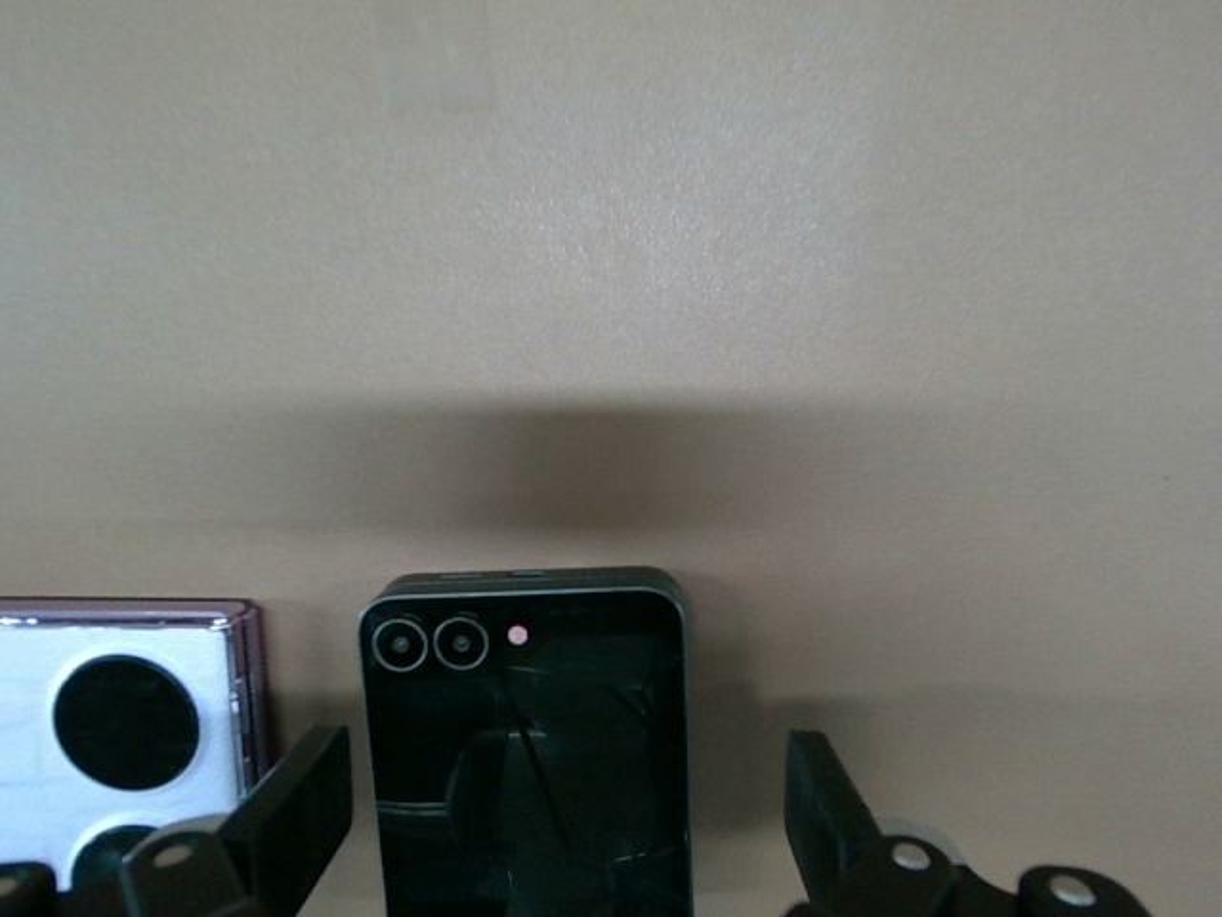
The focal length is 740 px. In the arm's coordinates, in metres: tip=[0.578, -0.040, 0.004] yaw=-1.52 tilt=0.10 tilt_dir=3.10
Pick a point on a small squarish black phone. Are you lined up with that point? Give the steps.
Small squarish black phone: at (526, 746)
Where the gripper would land: (570, 746)
Error right in the picture: about -0.009 m
Error up in the picture: about 0.005 m
Picture right, in the arm's axes = (cos(yaw), sin(yaw)) = (cos(-1.52), sin(-1.52)) = (0.051, -0.999)
Picture up, in the arm's axes = (-sin(yaw), cos(yaw)) = (0.999, 0.051)
Move = error right * picture right + error up * picture up = -0.009 * (0.051, -0.999) + 0.005 * (0.999, 0.051) = (0.005, 0.009) m
Goal = tip + move = (0.578, -0.040) + (0.005, 0.009) = (0.583, -0.031) m
Distance to move = sqrt(0.005^2 + 0.009^2) = 0.010 m
Lined up (within 0.02 m)? 0.010 < 0.02, so yes
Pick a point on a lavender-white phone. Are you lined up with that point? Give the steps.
Lavender-white phone: at (125, 738)
Where the gripper would land: (570, 746)
Error right in the picture: about -0.098 m
Error up in the picture: about 0.005 m
Picture right, in the arm's axes = (cos(yaw), sin(yaw)) = (cos(-1.52), sin(-1.52)) = (0.051, -0.999)
Picture up, in the arm's axes = (-sin(yaw), cos(yaw)) = (0.999, 0.051)
Move = error right * picture right + error up * picture up = -0.098 * (0.051, -0.999) + 0.005 * (0.999, 0.051) = (0.000, 0.098) m
Goal = tip + move = (0.578, -0.040) + (0.000, 0.098) = (0.578, 0.058) m
Distance to move = sqrt(0.000^2 + 0.098^2) = 0.098 m
Lined up (within 0.02 m)? 0.098 >= 0.02, so no
